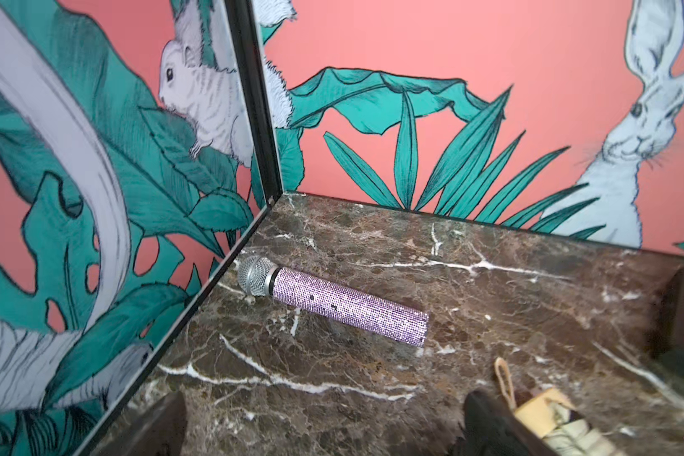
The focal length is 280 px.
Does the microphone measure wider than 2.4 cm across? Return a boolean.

true

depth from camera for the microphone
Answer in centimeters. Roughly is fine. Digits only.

34

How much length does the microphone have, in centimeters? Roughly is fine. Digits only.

23

